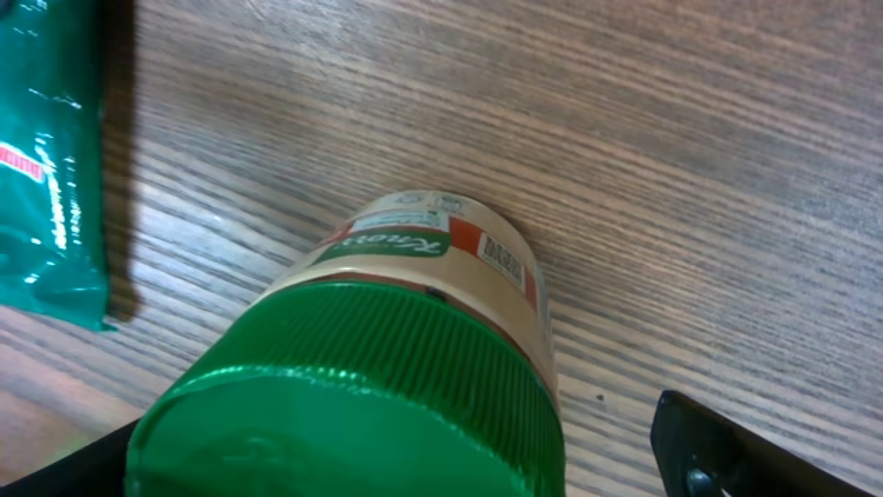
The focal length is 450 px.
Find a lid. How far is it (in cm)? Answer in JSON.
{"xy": [360, 394], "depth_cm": 5.5}
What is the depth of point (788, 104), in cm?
10.5
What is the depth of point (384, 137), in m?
0.125
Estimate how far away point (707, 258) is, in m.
0.122
